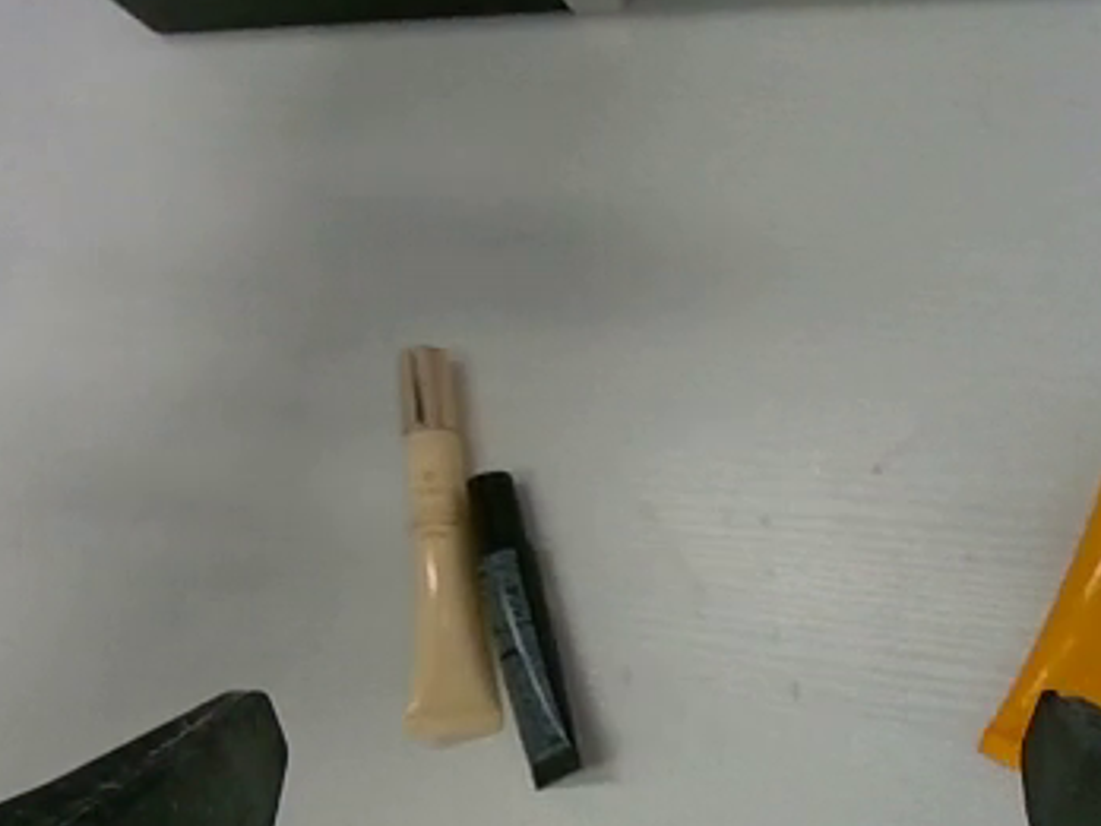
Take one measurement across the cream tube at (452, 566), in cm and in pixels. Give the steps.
Actual size ~ 12.3 cm
Endpoints: (450, 362), (454, 741)
Size in pixels = sqrt((454 - 450)**2 + (741 - 362)**2) = 379 px
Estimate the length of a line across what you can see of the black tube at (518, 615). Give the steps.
Actual size ~ 9.5 cm
Endpoints: (486, 476), (556, 779)
Size in pixels = sqrt((556 - 486)**2 + (779 - 476)**2) = 311 px
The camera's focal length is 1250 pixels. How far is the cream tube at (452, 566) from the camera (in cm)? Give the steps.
Distance from the camera = focal length * actual size / size in pixels = 1250 * 12.3 / 379 = 40.6 cm
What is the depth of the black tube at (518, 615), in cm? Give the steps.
Distance from the camera = focal length * actual size / size in pixels = 1250 * 9.5 / 311 = 38.2 cm
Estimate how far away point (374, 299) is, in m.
0.433
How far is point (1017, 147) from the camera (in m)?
0.361
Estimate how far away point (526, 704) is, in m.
0.370
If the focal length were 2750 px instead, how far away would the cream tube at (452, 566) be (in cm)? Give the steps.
Distance from the camera = focal length * actual size / size in pixels = 2750 * 12.3 / 379 = 89.2 cm
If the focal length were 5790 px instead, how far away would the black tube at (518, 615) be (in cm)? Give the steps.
Distance from the camera = focal length * actual size / size in pixels = 5790 * 9.5 / 311 = 176.9 cm
